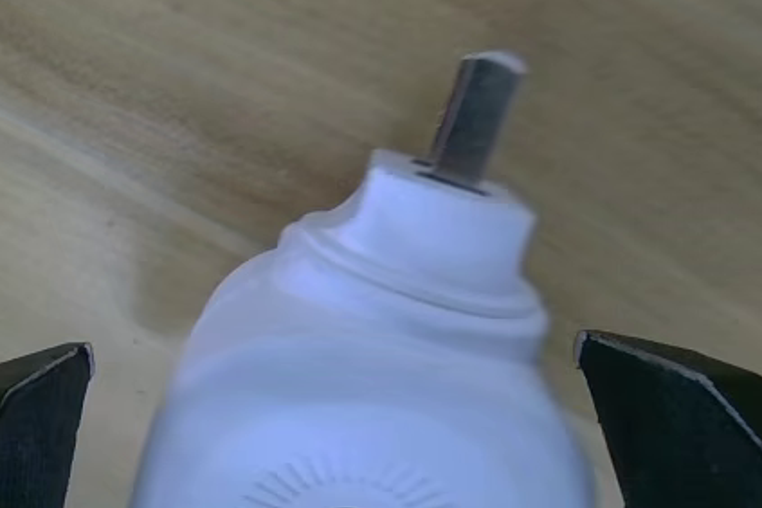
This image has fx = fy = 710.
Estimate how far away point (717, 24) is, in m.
0.097
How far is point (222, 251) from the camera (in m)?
0.115
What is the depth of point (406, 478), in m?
0.079
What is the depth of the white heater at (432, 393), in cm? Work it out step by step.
True span ≈ 4.7 cm
Edges: (196, 323), (571, 435)
Span in the image = √((571 - 196)² + (435 - 323)²) = 391 px
Depth = focal length × true span / span in the image = 710 × 4.7 / 391 = 8.5 cm
